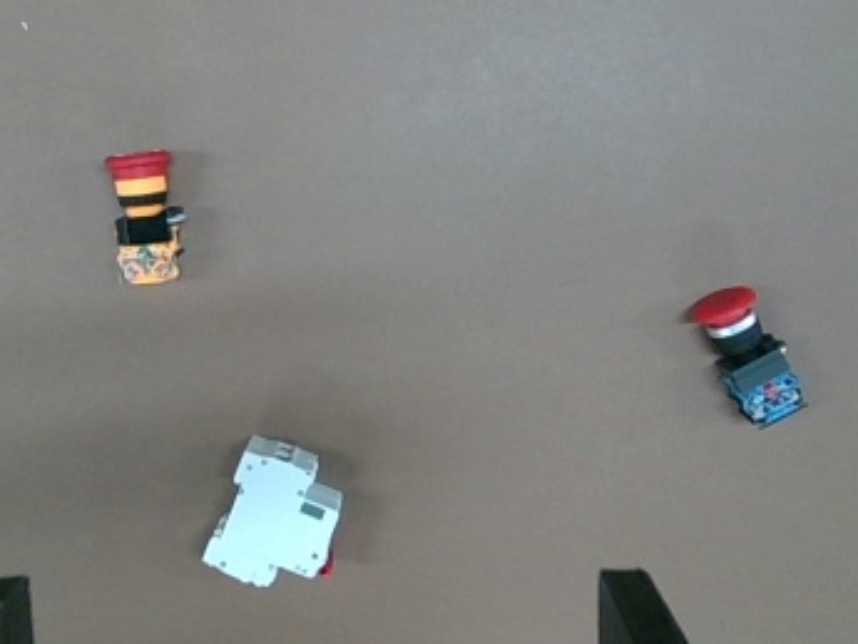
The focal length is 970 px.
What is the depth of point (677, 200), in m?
0.579
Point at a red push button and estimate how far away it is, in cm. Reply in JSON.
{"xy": [744, 354], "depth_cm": 56.1}
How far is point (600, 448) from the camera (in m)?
0.593
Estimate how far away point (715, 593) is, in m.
0.598
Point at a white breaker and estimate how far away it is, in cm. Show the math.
Location: (272, 518)
Opposite edges: (256, 585), (308, 450)
Size in the image = √((308 - 256)² + (585 - 450)²) = 145 px
True size ≈ 8.4 cm
Distance from the camera = focal length × true size / size in the image = 970 × 8.4 / 145 = 56.2 cm
